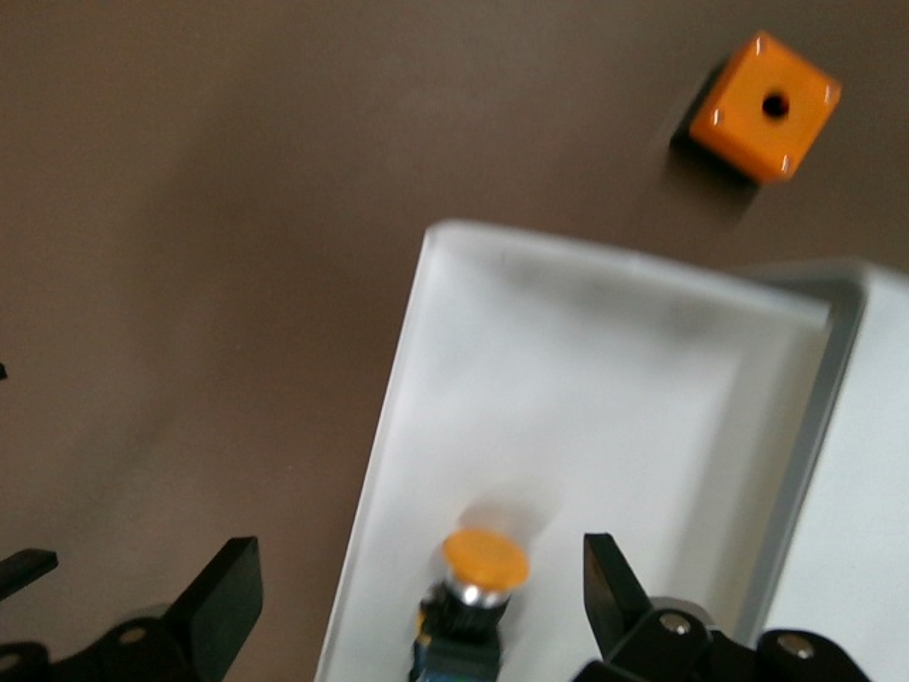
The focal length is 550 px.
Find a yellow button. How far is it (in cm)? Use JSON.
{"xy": [483, 561], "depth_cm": 24.3}
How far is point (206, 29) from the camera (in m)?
0.420
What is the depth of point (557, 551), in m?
0.273
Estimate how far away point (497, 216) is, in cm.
45.7
